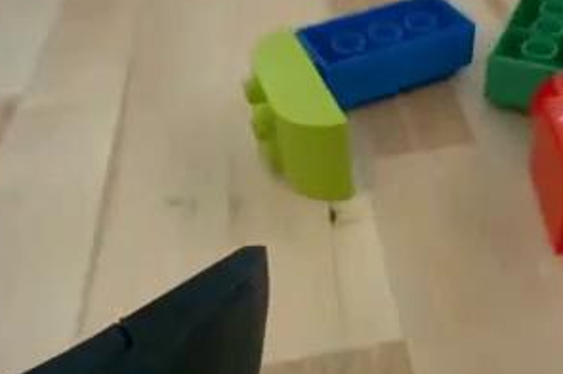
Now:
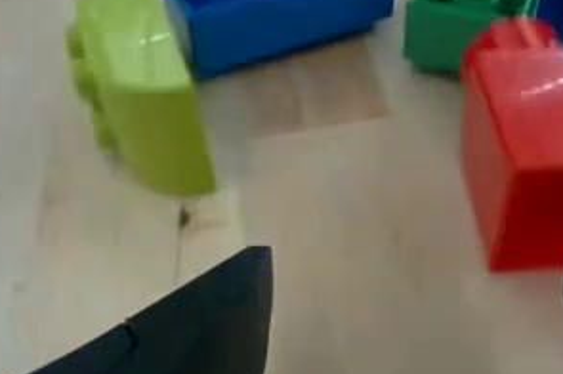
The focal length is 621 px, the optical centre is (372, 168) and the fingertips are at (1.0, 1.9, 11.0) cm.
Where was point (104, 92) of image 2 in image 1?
[278, 127]
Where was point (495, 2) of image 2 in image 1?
[554, 56]
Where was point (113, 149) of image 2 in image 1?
[279, 167]
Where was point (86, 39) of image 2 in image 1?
[266, 89]
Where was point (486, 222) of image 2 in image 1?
[552, 219]
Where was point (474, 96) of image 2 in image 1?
[541, 129]
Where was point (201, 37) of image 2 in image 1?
[334, 82]
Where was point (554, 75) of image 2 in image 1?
out of view
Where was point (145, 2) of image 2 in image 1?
[300, 61]
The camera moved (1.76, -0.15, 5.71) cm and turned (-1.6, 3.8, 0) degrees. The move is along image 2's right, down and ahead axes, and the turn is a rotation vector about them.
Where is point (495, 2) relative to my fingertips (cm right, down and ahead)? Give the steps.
In image 1: (554, 56)
Lens distortion: small
Without the rotation = (554, 56) rotated by (1.6, -3.8, 0) degrees = (511, 40)
Disparity in y = 40 − 2 = 38 px
Pixels from centre = 40 − 168 = -128 px
Depth = (focal length × move down − pixels from centre × move ahead) ÷ disparity = (621 × (-0.15) − (-128) × 5.71) ÷ 38 = (-93.15 − (-730.88)) ÷ 38 = 637.73 ÷ 38 = 16.8 cm
Right of the camera = (x − centre x) × depth ÷ focal length = (495 − 372) × 16.8 ÷ 621 = 3.3 cm
Down from the camera = (y − centre y) × depth ÷ focal length = (2 − 168) × 16.8 ÷ 621 = -4.5 cm
Offset = (right, down, depth) − fingertips = (3.3, -4.5, 16.8) − (1.0, 1.9, 11.0) = (2.3, -6.4, 5.8) cm
Would the fingertips close on that exact spot? no
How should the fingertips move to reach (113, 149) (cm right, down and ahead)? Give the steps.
In image 1: (279, 167)
Lens distortion: small
Without the rotation = (279, 167) rotated by (1.6, -3.8, 0) degrees = (236, 150)
Disparity in x = 236 − 113 = 123 px
Pixels from centre = 236 − 372 = -136 px
Depth = (focal length × move right − pixels from centre × move ahead) ÷ disparity = (621 × 1.76 − (-136) × 5.71) ÷ 123 = (1092.96 − (-776.56)) ÷ 123 = 1869.52 ÷ 123 = 15.2 cm
Right of the camera = (x − centre x) × depth ÷ focal length = (113 − 372) × 15.2 ÷ 621 = -6.3 cm
Down from the camera = (y − centre y) × depth ÷ focal length = (149 − 168) × 15.2 ÷ 621 = -0.5 cm
Offset = (right, down, depth) − fingertips = (-6.3, -0.5, 15.2) − (1.0, 1.9, 11.0) = (-7.3, -2.4, 4.2) cm
Would the fingertips close on that exact spot? no
